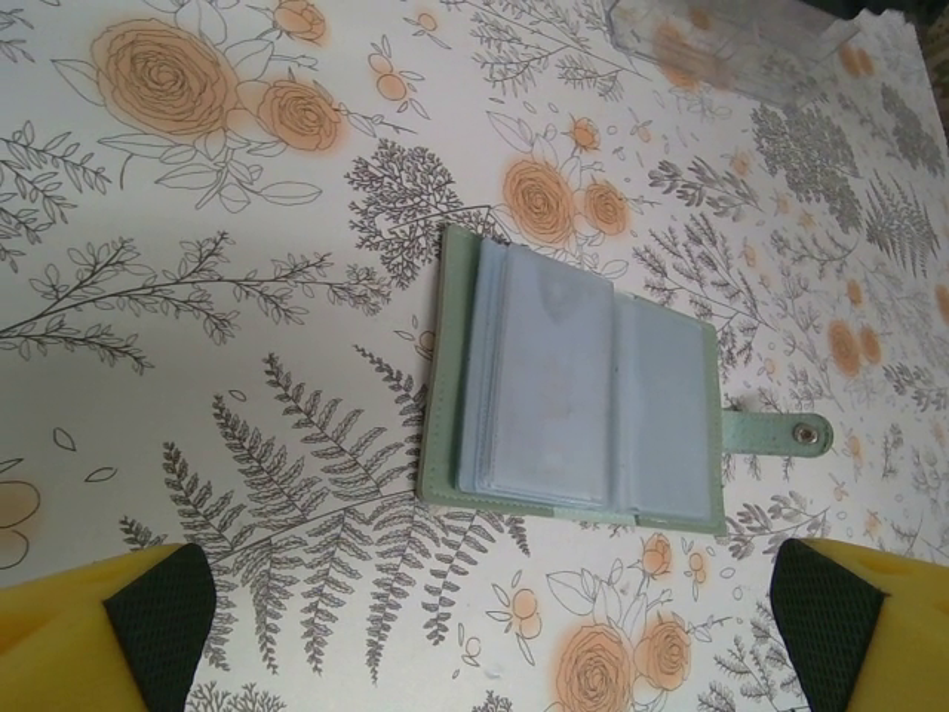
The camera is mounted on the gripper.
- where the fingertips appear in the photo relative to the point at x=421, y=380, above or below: below
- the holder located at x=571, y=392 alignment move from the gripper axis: 3.4 cm right, 4.0 cm down
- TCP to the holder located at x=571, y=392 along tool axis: 12.9 cm
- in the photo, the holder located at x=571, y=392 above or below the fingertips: above
